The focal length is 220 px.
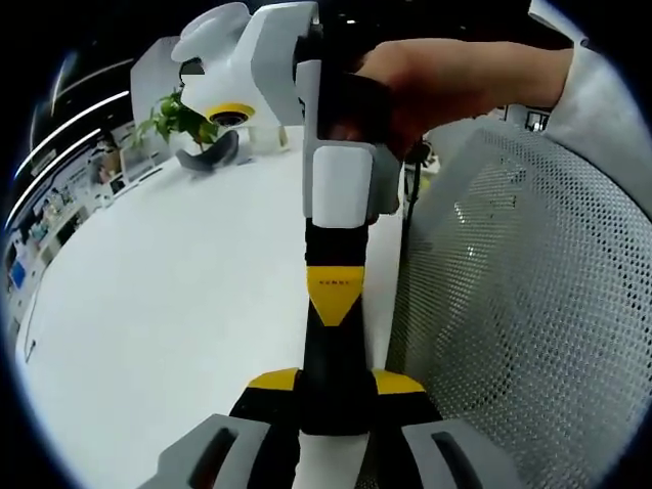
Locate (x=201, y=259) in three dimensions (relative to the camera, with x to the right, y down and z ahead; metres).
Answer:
(-0.141, 0.014, 0.215)

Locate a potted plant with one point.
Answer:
(177, 117)

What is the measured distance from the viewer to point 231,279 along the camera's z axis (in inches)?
7.41

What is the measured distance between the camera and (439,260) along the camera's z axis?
0.163 m

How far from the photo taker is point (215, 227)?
263 millimetres

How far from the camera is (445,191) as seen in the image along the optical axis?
0.608 ft

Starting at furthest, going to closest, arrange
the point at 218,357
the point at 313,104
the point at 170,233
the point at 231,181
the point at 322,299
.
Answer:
the point at 231,181
the point at 170,233
the point at 218,357
the point at 322,299
the point at 313,104

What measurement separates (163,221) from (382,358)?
38.4cm

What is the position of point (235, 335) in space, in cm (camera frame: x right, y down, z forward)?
(-6.9, 6.7, 14.3)

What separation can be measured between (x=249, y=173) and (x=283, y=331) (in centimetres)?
37.0

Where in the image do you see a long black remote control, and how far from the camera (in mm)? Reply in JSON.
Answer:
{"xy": [331, 404], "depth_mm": 84}

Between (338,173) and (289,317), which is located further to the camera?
(289,317)

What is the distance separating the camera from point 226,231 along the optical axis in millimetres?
253

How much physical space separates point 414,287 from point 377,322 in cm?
5.5

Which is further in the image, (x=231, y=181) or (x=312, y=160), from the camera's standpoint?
(x=231, y=181)

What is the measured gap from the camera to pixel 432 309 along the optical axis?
0.145m

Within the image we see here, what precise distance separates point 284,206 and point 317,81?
0.239 meters

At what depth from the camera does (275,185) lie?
1.152 ft

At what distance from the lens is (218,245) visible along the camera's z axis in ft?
0.762
